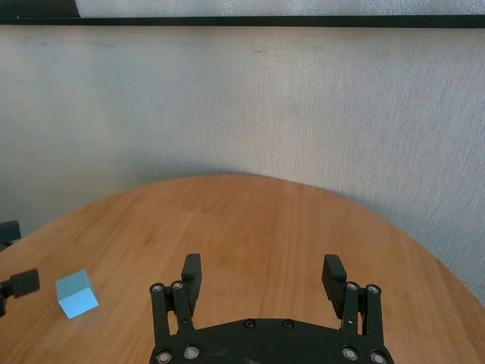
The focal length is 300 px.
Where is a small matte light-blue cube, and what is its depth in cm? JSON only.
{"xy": [76, 295], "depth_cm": 30.0}
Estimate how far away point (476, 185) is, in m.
0.379
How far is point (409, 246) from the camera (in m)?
0.369
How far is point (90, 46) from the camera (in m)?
0.548
